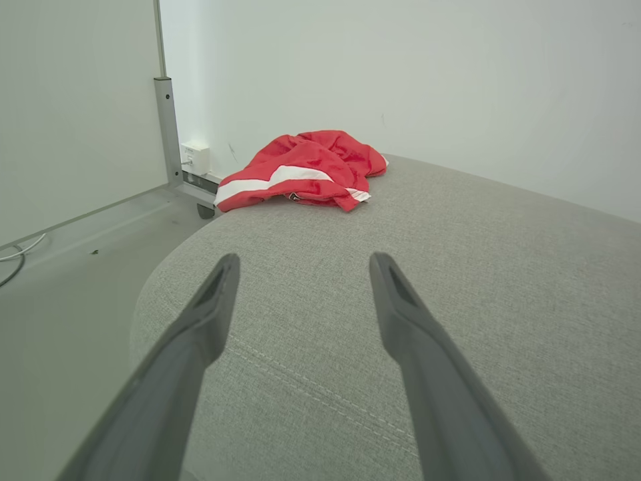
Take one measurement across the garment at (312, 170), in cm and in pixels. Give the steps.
Physical span ~ 20.7 cm
Endpoints: (239, 171), (385, 170)
Span in pixels = sqrt((385 - 239)**2 + (171 - 170)**2) = 146 px
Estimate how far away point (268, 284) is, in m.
0.280
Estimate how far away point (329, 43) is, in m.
0.715
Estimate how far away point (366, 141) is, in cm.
76.7
